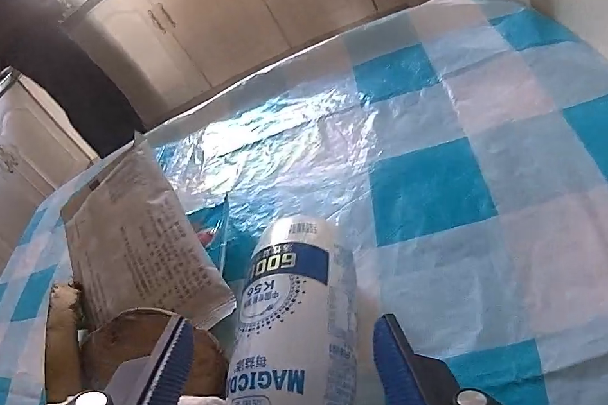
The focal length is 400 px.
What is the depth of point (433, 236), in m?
0.161
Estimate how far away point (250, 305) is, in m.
0.131
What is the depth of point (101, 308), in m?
0.196
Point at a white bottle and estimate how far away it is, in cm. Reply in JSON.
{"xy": [290, 388], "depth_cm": 10.4}
